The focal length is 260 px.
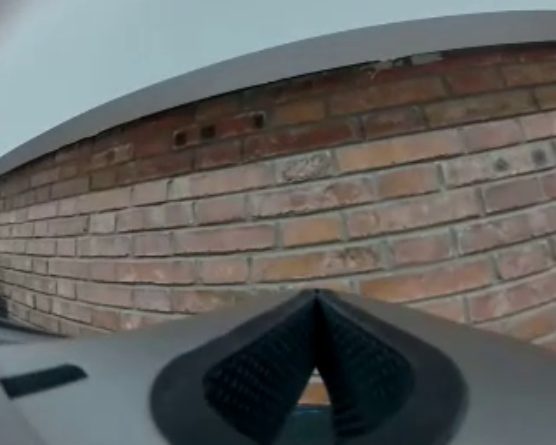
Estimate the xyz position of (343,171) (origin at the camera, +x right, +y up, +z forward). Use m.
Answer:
(0.118, 0.091, 0.458)

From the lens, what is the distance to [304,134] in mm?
484

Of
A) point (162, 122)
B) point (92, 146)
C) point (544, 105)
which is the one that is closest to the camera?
point (544, 105)

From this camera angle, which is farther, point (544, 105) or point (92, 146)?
point (92, 146)

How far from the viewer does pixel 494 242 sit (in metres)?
0.368

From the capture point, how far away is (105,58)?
0.508 meters

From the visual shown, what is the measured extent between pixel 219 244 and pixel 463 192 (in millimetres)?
466

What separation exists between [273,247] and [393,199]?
234 mm

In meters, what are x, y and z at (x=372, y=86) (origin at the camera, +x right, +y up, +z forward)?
(0.183, 0.263, 0.442)

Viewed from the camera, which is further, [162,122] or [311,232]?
[162,122]

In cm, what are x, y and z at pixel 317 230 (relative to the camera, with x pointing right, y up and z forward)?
(6.9, -1.5, 47.0)

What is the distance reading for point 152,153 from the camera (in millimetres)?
607

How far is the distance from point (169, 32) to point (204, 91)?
15.3cm

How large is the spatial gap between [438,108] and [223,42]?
16.56 inches

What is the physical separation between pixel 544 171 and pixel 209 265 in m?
0.674

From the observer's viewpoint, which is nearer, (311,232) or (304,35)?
(304,35)

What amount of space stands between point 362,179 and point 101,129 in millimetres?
656

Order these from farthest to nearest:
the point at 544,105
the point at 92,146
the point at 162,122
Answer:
the point at 92,146 → the point at 162,122 → the point at 544,105

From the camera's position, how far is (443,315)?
393 millimetres

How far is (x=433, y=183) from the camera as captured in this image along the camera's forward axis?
0.405 m

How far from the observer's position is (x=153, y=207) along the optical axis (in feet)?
1.945

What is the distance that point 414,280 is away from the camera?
412mm

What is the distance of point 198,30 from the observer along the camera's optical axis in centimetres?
41.6
